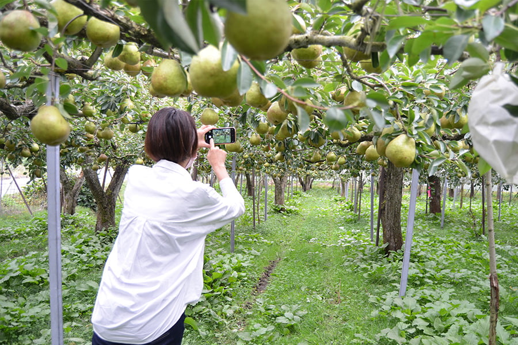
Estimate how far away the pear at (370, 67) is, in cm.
117.4
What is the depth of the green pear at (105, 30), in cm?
99.8
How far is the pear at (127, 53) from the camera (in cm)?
127.5
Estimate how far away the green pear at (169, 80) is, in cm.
104.3
